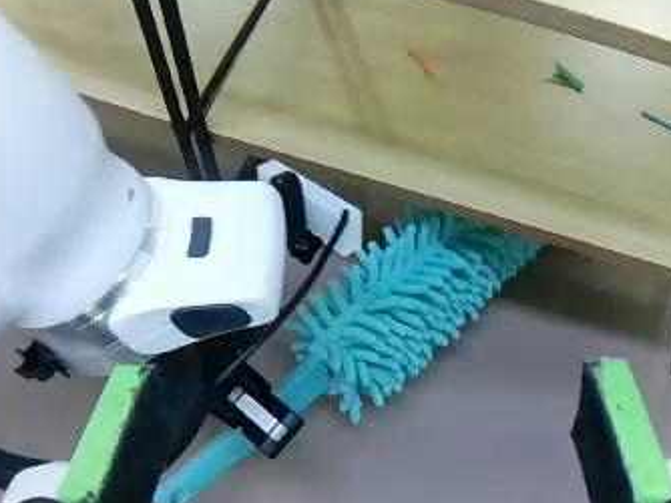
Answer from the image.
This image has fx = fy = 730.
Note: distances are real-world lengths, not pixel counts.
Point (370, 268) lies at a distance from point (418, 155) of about 9.6 cm.
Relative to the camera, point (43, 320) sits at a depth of 26.4 cm.
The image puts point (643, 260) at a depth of 42.9 cm.
